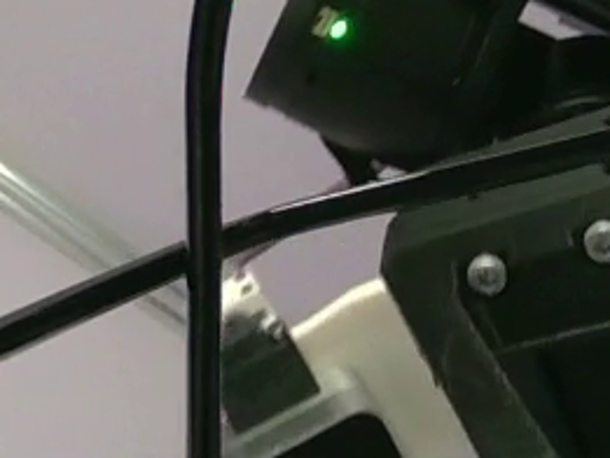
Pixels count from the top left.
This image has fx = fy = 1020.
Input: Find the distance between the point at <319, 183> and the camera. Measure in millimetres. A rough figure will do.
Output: 844 millimetres
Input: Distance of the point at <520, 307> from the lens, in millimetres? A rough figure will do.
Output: 184 millimetres
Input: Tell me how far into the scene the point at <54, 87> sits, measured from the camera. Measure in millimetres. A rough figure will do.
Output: 862 millimetres
